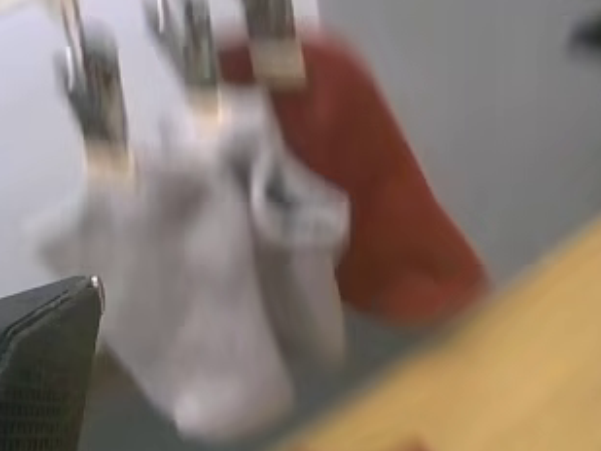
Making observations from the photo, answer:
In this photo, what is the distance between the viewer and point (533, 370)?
383 mm

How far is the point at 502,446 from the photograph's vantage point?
35.3 cm

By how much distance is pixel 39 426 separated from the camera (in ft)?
0.261

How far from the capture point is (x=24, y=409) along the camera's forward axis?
0.246 feet

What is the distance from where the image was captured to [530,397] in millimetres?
371

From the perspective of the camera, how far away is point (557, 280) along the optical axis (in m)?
0.425

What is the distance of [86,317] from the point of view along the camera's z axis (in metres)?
0.097

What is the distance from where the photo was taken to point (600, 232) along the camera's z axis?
17.69 inches
